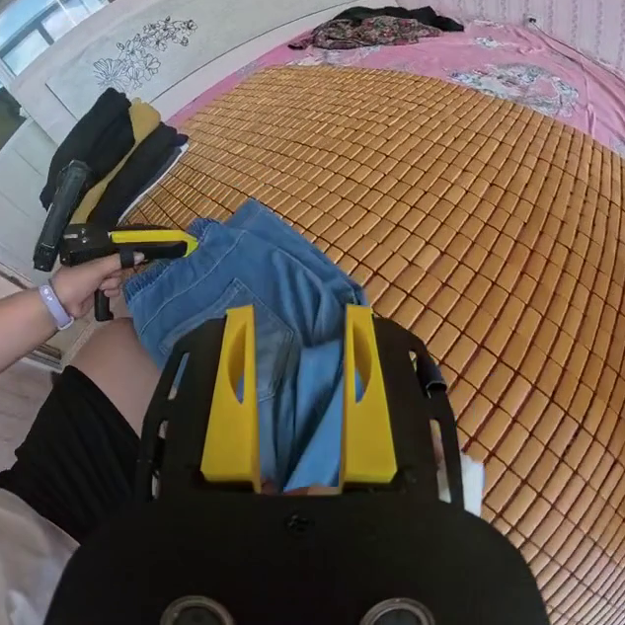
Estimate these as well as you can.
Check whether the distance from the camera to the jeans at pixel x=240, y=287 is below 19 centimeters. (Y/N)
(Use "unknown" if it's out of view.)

N.

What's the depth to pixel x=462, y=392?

Approx. 20.1 centimeters.

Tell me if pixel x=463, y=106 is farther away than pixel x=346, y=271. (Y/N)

Y.

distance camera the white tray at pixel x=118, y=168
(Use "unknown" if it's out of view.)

unknown

